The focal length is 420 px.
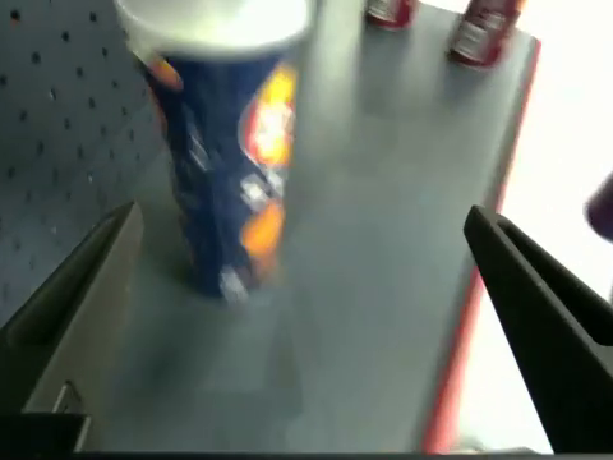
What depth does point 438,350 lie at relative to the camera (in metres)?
0.289

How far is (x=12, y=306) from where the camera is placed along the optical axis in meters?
0.290

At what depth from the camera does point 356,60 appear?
0.497m

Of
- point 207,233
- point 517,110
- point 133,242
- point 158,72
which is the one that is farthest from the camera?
point 517,110

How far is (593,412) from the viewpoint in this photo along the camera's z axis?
77 mm

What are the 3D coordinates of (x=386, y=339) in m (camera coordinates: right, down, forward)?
(0.054, 0.076, 0.291)

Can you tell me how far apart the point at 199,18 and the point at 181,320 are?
209 millimetres

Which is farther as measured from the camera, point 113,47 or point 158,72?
point 113,47

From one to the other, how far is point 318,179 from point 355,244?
0.246 ft

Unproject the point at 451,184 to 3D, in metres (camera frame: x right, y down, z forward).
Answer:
(0.127, -0.039, 0.380)

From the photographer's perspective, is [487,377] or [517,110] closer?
[487,377]

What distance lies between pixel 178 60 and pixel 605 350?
0.491ft

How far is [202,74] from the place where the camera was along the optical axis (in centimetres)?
15.5

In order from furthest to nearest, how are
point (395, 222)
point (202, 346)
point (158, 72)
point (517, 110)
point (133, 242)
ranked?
point (517, 110)
point (395, 222)
point (202, 346)
point (158, 72)
point (133, 242)

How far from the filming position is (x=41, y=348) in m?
0.072

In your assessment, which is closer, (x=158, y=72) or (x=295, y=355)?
(x=158, y=72)

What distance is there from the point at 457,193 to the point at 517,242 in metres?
0.279

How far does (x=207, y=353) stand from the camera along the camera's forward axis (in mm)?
278

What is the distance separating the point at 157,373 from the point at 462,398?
0.203 metres

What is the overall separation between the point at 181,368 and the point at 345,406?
10.9 centimetres

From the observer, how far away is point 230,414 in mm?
256

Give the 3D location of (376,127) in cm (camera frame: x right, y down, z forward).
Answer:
(6.9, -10.2, 42.5)

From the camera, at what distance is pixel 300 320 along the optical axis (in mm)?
296
